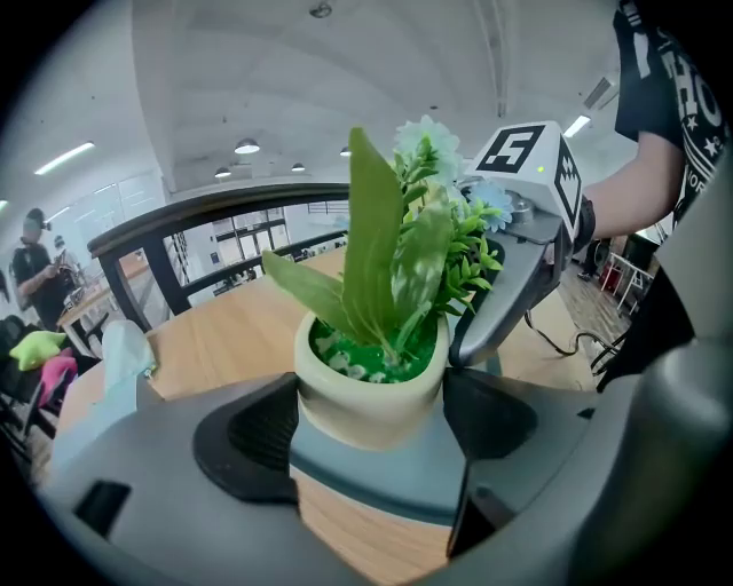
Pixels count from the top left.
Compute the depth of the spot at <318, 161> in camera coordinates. About 559.9 cm.
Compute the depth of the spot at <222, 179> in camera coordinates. About 411.5 cm.
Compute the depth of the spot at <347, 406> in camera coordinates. About 6.2 cm.
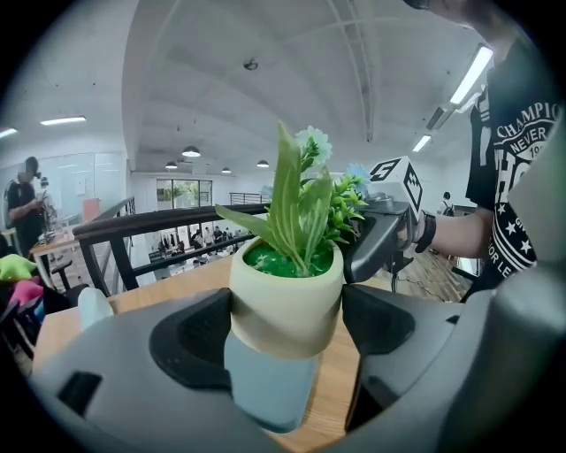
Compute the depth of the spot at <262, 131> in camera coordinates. About 445.4 cm.
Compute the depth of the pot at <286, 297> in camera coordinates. About 6.4 cm.
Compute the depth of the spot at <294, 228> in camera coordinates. About 8.2 cm.
